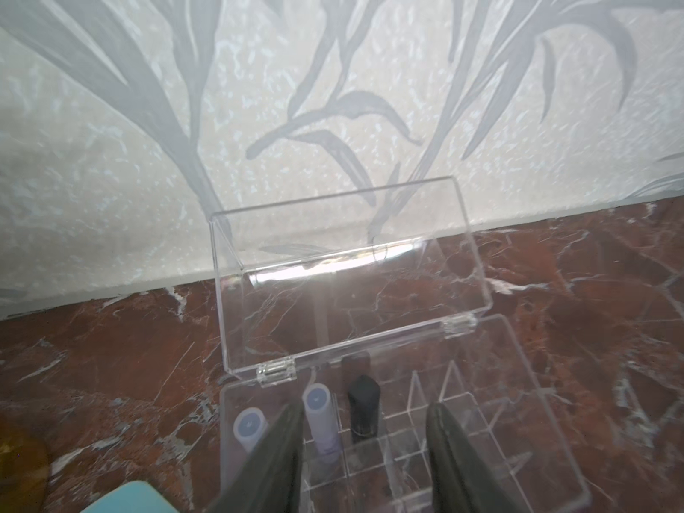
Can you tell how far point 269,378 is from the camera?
17.1 centimeters
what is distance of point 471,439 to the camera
21.7 centimeters
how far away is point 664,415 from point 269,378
31.4 centimeters
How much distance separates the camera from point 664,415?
21.6 centimeters
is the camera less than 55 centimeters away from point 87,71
yes
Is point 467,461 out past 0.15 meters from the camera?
no
